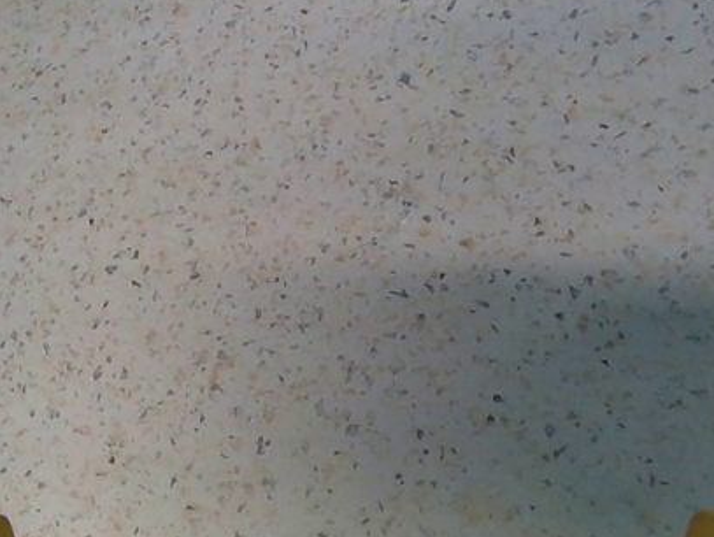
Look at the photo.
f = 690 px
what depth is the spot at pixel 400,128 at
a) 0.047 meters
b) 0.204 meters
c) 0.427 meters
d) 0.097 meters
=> b
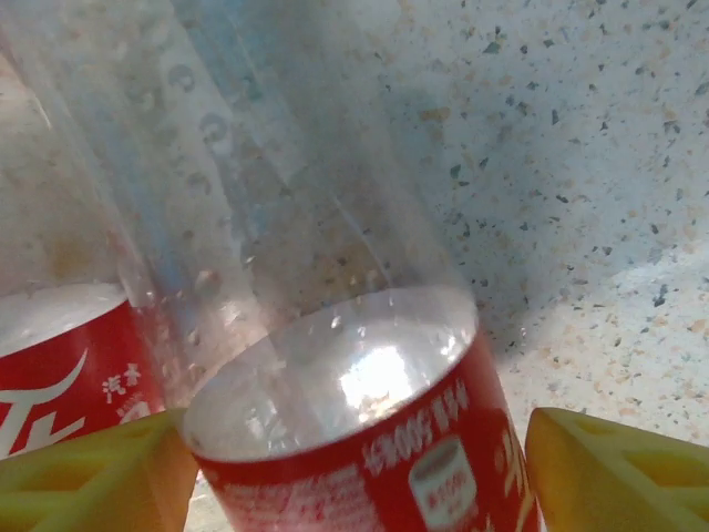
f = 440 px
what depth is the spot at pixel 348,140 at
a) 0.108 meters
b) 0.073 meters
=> a
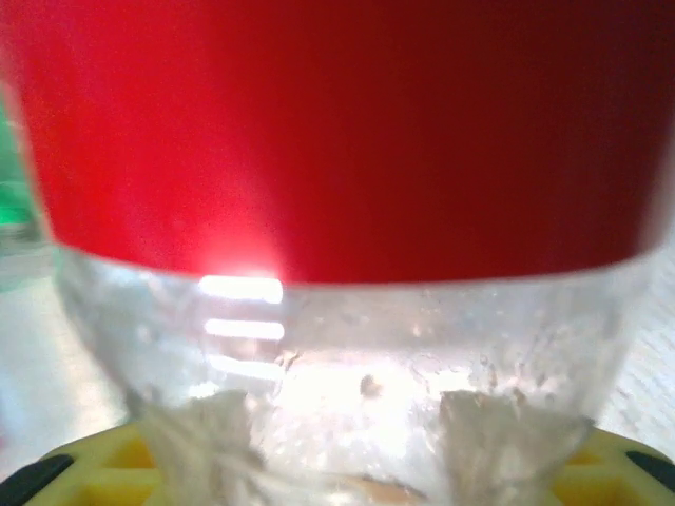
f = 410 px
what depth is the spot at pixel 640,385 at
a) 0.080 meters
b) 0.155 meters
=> b
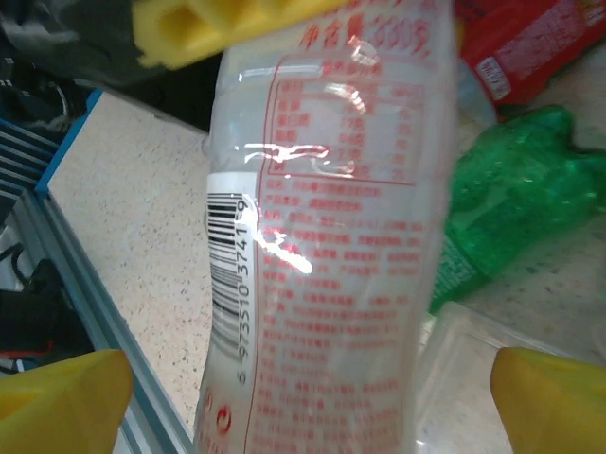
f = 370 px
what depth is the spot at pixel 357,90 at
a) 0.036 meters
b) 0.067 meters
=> b
